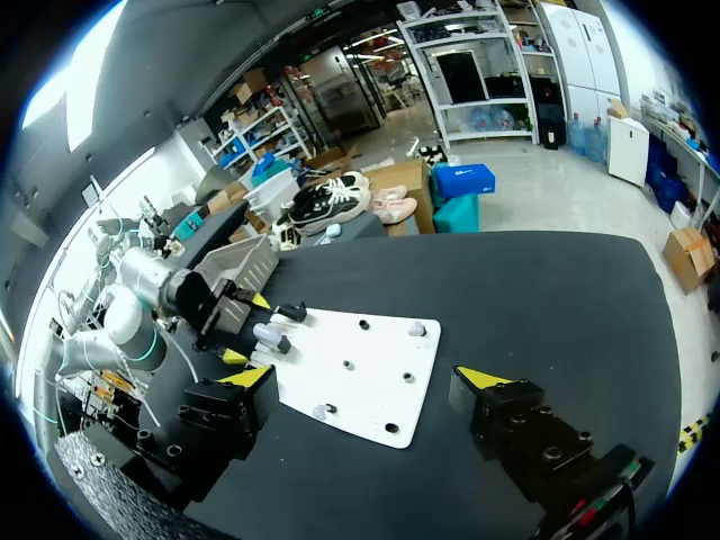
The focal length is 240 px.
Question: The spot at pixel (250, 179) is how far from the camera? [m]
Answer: 2.419 metres

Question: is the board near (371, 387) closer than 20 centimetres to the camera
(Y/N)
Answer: N

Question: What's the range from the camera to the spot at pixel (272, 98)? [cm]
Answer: 242.6 centimetres

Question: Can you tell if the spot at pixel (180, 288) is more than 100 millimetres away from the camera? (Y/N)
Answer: Y

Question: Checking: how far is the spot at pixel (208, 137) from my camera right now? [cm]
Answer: 372.9 centimetres

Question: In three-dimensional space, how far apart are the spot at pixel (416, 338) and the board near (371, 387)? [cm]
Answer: 8.1 centimetres

